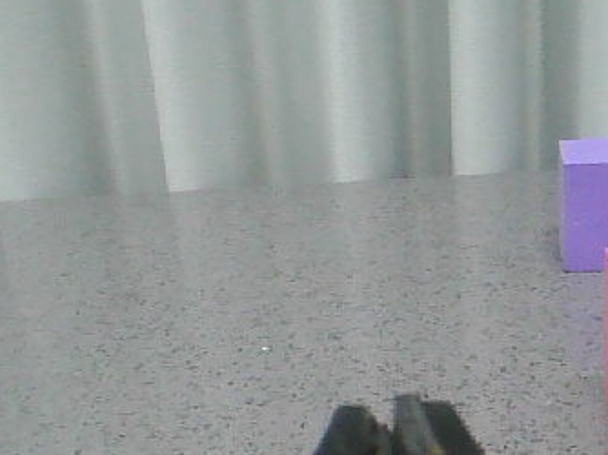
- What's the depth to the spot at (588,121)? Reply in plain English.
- In this image, the depth of the spot at (588,121) is roughly 27.1 inches.
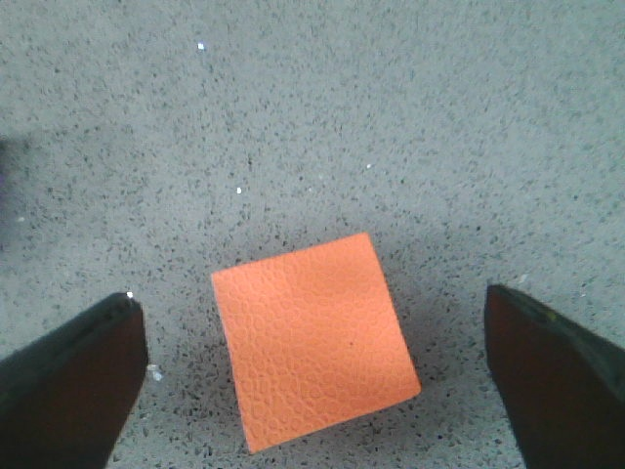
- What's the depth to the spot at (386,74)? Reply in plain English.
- In this image, the depth of the spot at (386,74) is roughly 11.4 inches.
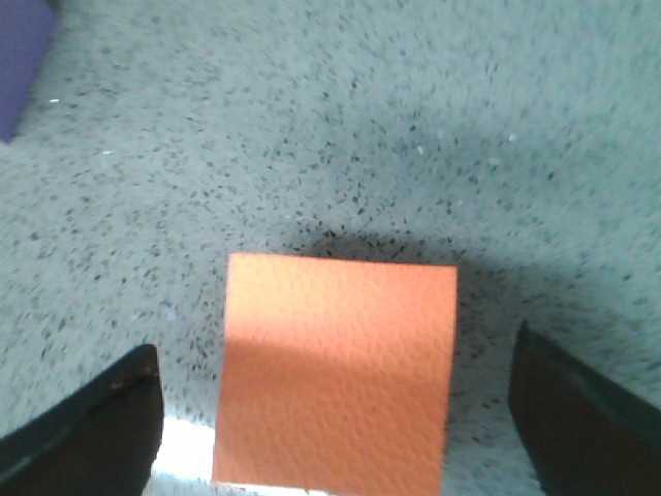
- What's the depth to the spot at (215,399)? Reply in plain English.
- In this image, the depth of the spot at (215,399) is roughly 7.4 inches.
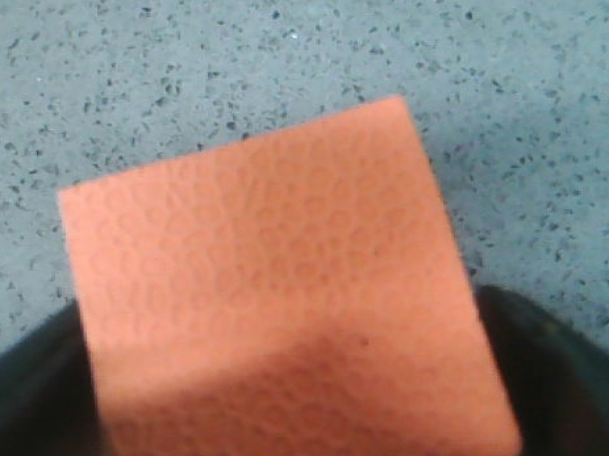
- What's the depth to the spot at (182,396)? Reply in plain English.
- In this image, the depth of the spot at (182,396) is roughly 3.7 inches.
